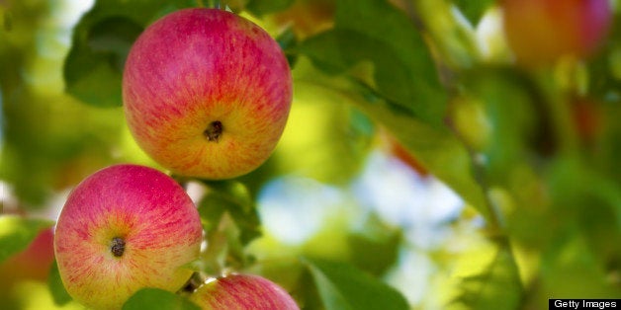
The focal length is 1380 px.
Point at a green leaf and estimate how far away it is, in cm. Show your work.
Pixel: (409, 134)
Edge pixels: (301, 59), (485, 199)
Size in the image = √((485 - 301)² + (199 - 59)²) = 231 px
True size ≈ 10.9 cm
Depth = focal length × true size / size in the image = 1380 × 10.9 / 231 = 65.1 cm
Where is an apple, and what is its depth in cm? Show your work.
Pixel: (206, 93)
Edge pixels: (152, 24), (261, 162)
Size in the image = √((261 - 152)² + (162 - 24)²) = 176 px
True size ≈ 7.1 cm
Depth = focal length × true size / size in the image = 1380 × 7.1 / 176 = 55.7 cm
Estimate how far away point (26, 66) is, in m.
0.848
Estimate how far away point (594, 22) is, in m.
0.908
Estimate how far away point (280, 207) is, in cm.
83.2
